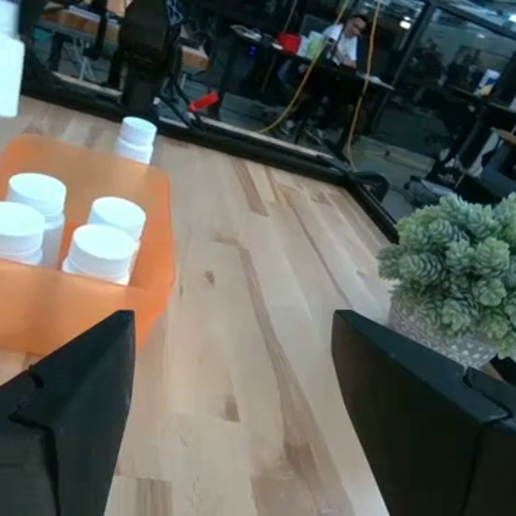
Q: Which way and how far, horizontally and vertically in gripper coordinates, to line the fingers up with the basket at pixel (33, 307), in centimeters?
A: Shift 10 cm to the left and 6 cm down.
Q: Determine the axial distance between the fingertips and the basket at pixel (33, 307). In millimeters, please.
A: The basket at pixel (33, 307): 131 mm.
